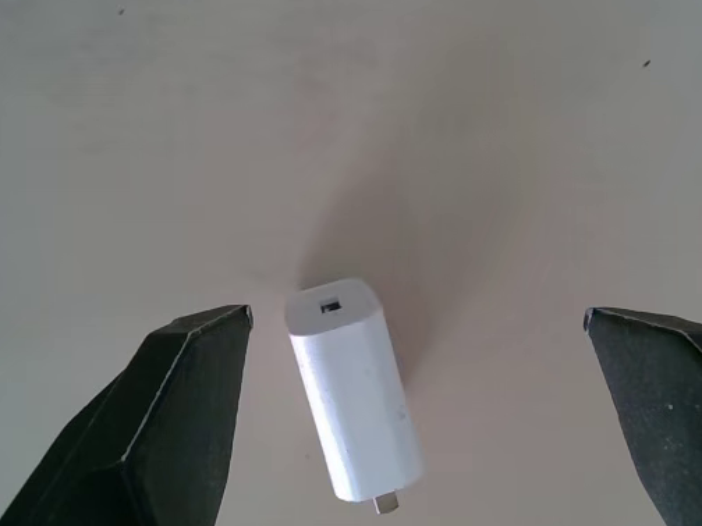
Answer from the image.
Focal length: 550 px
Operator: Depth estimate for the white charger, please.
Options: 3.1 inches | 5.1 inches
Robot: 5.1 inches
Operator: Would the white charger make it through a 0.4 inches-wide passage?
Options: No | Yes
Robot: No
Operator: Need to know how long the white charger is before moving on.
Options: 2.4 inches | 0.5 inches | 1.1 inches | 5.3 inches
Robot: 2.4 inches
